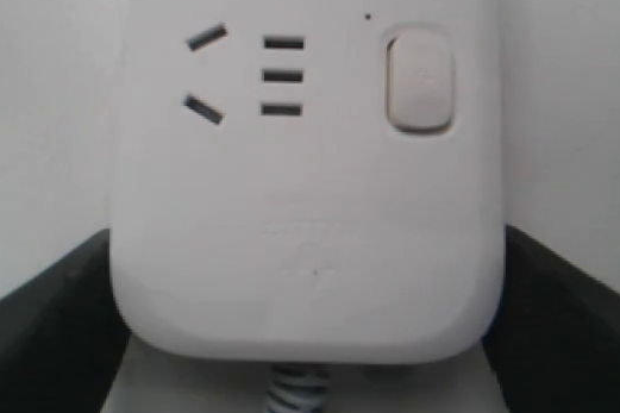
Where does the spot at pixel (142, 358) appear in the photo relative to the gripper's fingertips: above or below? below
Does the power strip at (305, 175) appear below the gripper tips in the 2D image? no
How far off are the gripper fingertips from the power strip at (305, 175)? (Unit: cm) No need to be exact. 3 cm
